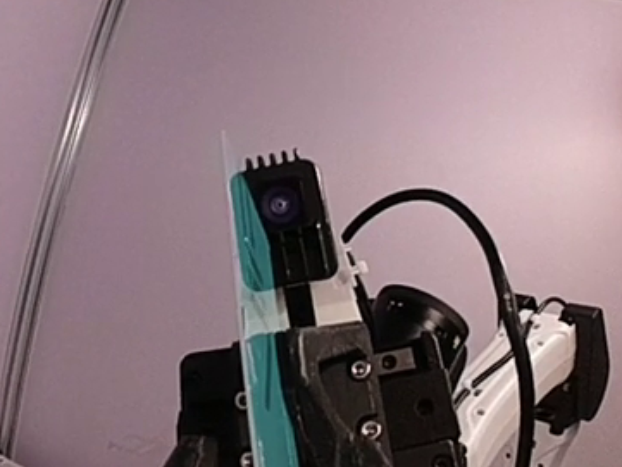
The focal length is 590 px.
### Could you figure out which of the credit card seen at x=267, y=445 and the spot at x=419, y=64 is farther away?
My answer is the spot at x=419, y=64.

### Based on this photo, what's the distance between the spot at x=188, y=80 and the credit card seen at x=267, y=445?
0.886 meters or so.

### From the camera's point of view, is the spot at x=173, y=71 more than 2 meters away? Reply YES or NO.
NO

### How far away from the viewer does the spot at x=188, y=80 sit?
Roughly 0.917 meters from the viewpoint.

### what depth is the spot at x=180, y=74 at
Close to 0.921 meters.

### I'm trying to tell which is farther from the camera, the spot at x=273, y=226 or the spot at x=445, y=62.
The spot at x=445, y=62 is farther.

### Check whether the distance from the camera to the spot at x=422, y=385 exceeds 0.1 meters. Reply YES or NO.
YES

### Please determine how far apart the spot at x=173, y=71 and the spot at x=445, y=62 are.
I'd say 0.441 meters.

